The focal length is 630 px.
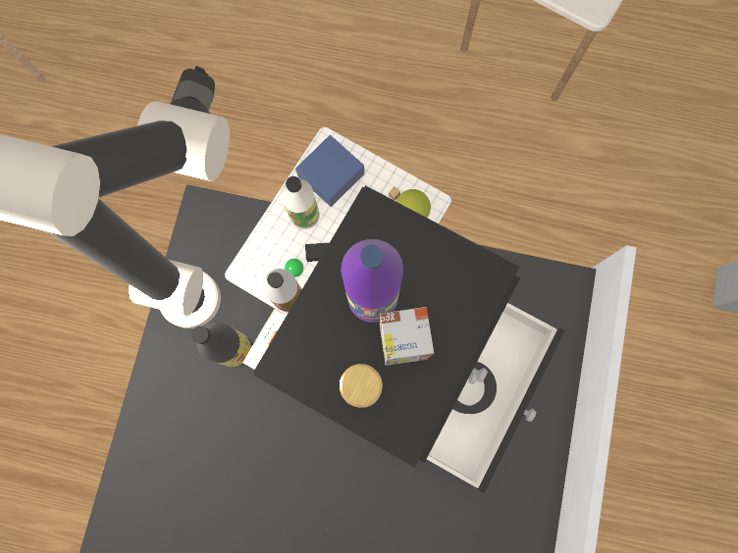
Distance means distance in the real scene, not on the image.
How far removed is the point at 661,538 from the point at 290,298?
1510 mm

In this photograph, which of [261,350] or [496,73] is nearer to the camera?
[261,350]

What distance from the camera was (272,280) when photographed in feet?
4.002

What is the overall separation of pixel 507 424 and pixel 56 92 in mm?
2020

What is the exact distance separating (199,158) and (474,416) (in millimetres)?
786

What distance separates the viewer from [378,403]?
107.7cm

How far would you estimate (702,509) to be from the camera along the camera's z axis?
78.54 inches

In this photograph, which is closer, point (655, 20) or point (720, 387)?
point (720, 387)

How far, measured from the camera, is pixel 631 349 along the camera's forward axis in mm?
2102

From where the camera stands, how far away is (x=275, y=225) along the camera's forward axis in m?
1.445

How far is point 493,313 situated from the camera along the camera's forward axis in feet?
3.633

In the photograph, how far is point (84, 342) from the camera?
212.5cm

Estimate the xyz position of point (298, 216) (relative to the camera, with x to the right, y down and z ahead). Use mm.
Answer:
(-150, -129, 1343)

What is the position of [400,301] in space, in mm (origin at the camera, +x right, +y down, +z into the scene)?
(56, 44, 1113)

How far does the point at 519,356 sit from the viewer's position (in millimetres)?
1365

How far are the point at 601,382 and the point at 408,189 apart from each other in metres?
0.572

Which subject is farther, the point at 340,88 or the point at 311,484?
the point at 340,88

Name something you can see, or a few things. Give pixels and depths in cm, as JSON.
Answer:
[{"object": "box", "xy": [331, 171], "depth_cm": 141.0}, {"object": "bottle", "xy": [222, 344], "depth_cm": 116.7}]
